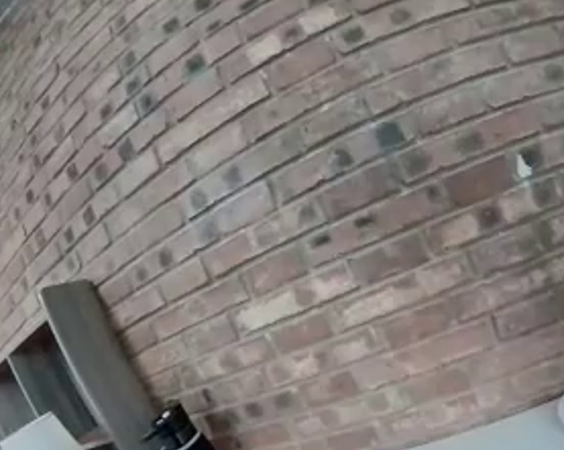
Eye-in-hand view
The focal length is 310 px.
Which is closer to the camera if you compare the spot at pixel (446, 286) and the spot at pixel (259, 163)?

the spot at pixel (446, 286)

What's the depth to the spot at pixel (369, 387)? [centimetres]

46.2 centimetres

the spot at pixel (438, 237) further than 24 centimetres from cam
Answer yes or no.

yes

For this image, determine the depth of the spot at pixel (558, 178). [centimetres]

38.4 centimetres

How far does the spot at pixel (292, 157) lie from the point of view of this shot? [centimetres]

51.5 centimetres

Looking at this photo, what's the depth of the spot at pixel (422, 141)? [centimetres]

45.4 centimetres

